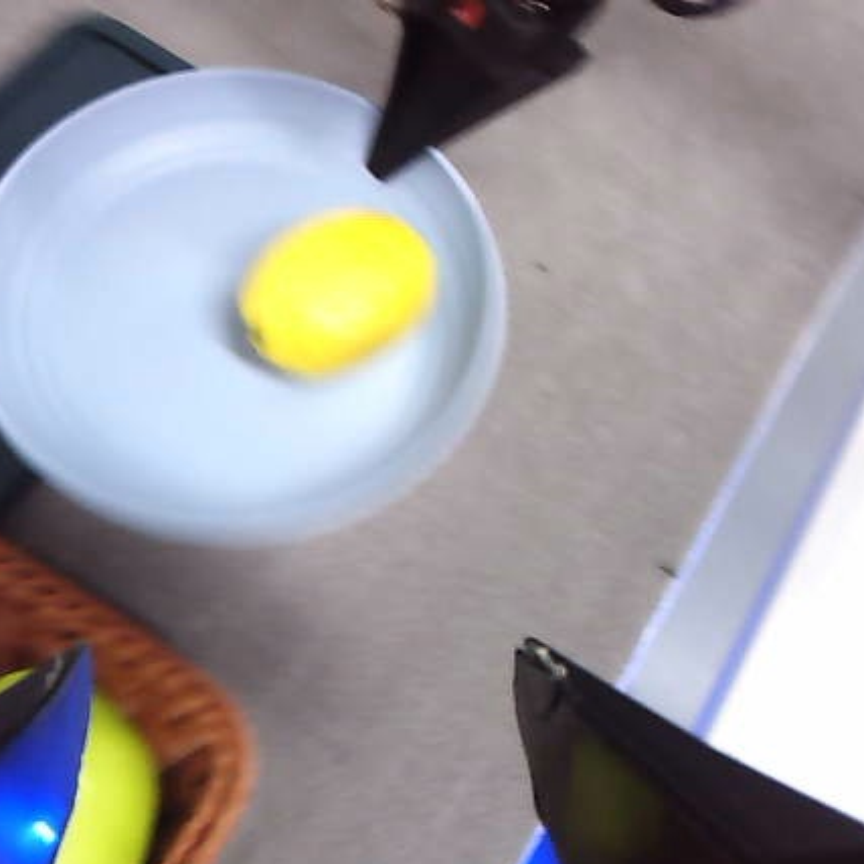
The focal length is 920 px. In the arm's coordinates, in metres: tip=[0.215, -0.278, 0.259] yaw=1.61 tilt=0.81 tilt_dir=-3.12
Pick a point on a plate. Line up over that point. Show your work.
Plate: at (112, 342)
Going straight down, the gripper lands at: (299, 834)
Offset right in the picture ≈ -0.077 m
Offset up in the picture ≈ 0.186 m
Picture right, in the arm's axes = (cos(yaw), sin(yaw)) = (cos(1.61), sin(1.61)) = (-0.039, 0.999)
Picture up, in the arm's axes = (-sin(yaw), cos(yaw)) = (-0.999, -0.039)
Move = offset right * picture right + offset up * picture up = -0.077 * (-0.039, 0.999) + 0.186 * (-0.999, -0.039) = (-0.183, -0.084) m
New position = tip + move = (0.215, -0.278) + (-0.183, -0.084) = (0.032, -0.362) m
Length of the move = sqrt((-0.183)^2 + (-0.084)^2) = 0.201 m
Lined up before the move (within 0.02 m)? 0.201 >= 0.02, so no
